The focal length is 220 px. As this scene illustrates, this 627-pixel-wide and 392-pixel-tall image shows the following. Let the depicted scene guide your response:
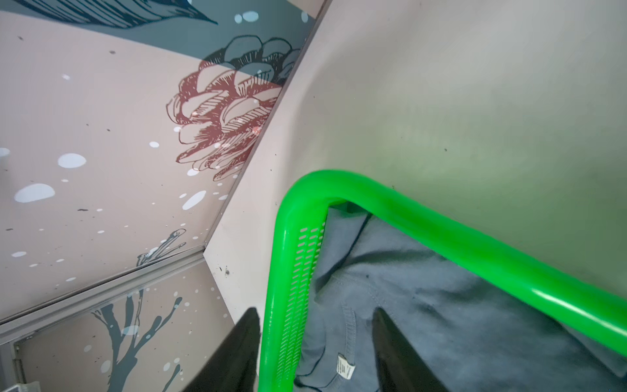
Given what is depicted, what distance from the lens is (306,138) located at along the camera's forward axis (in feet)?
0.88

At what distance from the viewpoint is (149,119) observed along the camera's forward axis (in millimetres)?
265

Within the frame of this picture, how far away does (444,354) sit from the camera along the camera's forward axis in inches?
6.67

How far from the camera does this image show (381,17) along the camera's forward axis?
0.608 feet

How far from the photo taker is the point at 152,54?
0.21m

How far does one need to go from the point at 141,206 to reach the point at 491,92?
0.48m

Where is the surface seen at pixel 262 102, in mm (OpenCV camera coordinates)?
(-74, -124, 319)

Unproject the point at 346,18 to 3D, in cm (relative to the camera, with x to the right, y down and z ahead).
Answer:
(3.1, -15.3, 20.5)

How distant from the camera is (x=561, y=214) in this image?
0.14 metres

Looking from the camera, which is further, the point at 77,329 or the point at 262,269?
the point at 77,329

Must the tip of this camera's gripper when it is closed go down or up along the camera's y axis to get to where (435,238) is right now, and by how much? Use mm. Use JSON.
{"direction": "up", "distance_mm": 32}

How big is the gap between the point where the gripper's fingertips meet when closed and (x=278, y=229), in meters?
0.09

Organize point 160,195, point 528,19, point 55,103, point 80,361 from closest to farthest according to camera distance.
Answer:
point 528,19
point 55,103
point 160,195
point 80,361

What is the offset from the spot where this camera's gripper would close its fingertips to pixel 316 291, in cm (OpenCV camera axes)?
(0.3, 4.5, 13.6)

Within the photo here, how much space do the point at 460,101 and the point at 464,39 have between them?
0.04 meters

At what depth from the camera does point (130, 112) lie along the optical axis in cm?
24.8

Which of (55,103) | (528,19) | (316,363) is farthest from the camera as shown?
(316,363)

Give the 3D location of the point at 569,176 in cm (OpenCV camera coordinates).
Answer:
(15.6, -1.0, 13.3)

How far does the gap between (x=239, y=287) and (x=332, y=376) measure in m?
0.30

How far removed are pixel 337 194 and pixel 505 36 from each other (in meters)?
0.14

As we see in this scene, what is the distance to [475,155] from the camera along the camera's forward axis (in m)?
0.16

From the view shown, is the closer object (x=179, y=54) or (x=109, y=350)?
(x=179, y=54)

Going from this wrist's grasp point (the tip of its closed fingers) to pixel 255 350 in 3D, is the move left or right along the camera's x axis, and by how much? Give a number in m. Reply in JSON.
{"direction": "left", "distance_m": 0.024}

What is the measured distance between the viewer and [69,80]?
19.6 cm

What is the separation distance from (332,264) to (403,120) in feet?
0.45

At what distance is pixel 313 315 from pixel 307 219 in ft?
0.44

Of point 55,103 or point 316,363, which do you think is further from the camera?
point 316,363
